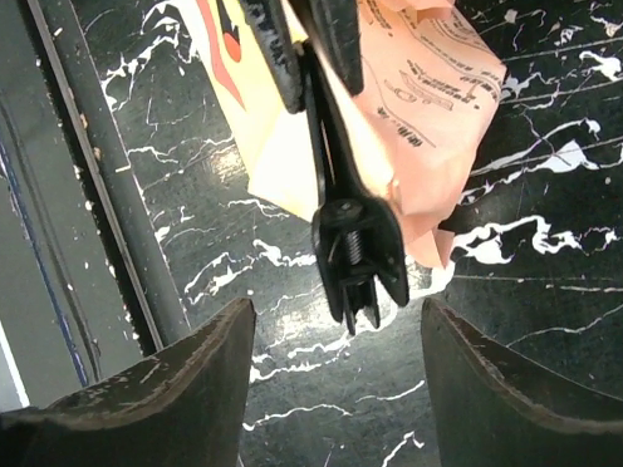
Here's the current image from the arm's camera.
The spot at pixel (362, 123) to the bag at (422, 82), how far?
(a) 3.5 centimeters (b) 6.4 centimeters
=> b
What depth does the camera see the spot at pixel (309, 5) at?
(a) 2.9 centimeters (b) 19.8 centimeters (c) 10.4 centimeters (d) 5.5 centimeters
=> c
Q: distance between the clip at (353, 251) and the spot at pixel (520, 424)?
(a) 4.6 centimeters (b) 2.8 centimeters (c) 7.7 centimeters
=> c
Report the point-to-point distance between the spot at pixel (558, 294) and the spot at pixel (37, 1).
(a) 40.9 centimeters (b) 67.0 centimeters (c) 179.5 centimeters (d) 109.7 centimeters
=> a
